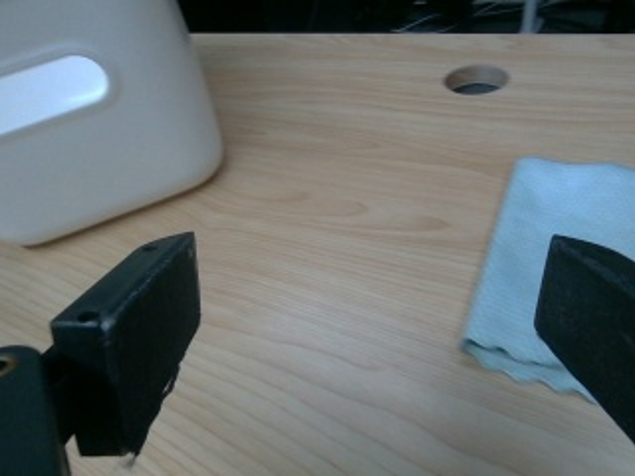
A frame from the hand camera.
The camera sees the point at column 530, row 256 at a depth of 20.3 cm.
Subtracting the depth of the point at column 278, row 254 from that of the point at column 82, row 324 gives -18.8 cm.
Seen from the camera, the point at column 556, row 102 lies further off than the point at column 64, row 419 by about 23.5 cm.
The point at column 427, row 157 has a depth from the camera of 28.5 cm.
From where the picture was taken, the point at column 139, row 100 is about 25.1 cm away.
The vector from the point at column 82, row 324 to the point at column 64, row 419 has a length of 1.5 cm.
